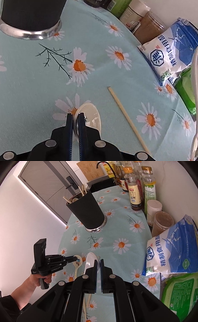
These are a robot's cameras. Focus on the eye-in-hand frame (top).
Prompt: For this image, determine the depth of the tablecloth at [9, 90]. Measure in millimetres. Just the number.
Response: 125

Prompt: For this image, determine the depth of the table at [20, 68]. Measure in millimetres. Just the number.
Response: 146

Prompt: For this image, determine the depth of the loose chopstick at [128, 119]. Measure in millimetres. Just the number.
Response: 190

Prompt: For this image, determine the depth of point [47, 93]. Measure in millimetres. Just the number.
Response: 148

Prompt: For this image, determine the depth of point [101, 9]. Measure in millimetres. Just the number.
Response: 353

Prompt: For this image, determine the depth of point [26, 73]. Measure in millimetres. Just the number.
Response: 146

